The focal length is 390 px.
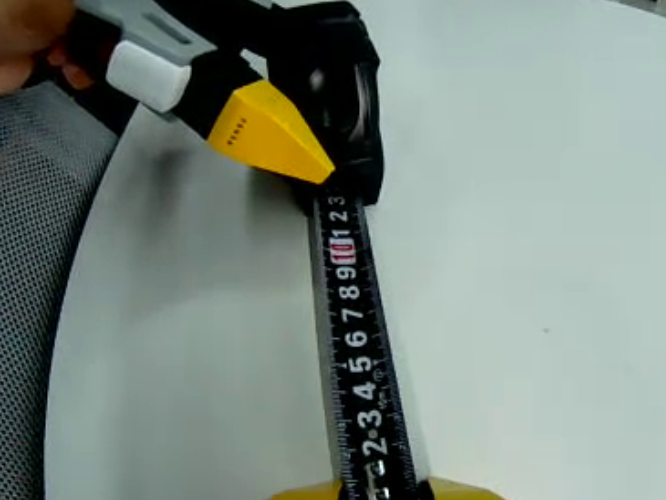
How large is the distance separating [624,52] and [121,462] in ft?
1.73

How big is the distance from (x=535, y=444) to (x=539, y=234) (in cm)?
9.7

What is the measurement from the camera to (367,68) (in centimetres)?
15.0

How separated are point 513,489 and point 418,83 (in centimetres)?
24.6

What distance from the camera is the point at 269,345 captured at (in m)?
0.15

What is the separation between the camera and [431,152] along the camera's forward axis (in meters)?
0.20

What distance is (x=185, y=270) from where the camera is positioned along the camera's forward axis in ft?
0.59

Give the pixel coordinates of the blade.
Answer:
(356, 347)

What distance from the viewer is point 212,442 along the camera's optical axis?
131 millimetres

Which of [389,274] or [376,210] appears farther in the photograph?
[376,210]

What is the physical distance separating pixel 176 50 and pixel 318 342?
12.4 cm

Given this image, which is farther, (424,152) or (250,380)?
(424,152)

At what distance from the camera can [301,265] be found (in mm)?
171

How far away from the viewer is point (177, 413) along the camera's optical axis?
0.14 m

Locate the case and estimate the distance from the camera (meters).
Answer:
(331, 62), 0.149 meters

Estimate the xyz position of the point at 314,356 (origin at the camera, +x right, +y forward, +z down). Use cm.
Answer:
(-0.7, 14.6, 4.1)

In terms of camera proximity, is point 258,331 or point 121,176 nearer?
point 258,331

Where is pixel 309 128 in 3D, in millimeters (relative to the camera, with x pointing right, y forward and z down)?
(-10, 148, -48)

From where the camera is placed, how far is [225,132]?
0.14 metres
